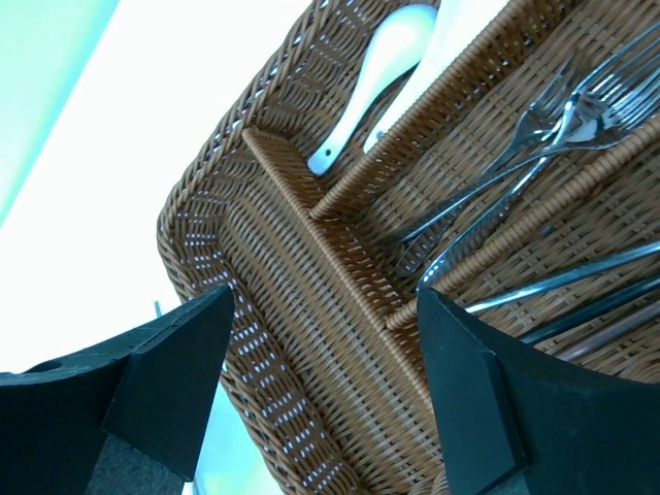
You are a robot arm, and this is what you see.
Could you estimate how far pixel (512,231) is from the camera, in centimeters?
Roughly 19.7 cm.
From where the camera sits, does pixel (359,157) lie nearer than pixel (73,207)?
Yes.
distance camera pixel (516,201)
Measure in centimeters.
Roughly 24.4 cm.
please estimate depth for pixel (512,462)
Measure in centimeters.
Roughly 7.0 cm.
